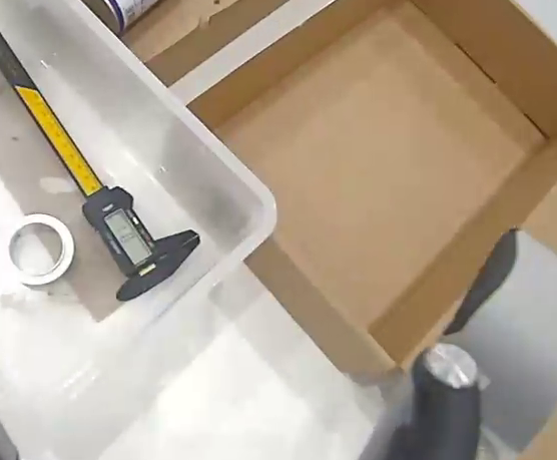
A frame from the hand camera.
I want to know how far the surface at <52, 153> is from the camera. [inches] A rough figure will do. 13 inches
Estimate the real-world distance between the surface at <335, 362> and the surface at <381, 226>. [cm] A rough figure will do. 12 centimetres
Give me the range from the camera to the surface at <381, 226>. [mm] 410 millimetres
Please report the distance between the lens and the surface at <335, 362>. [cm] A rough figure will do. 36 centimetres
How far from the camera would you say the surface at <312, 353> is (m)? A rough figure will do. 0.36 metres
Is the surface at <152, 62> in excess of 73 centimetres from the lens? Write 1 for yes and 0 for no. 0
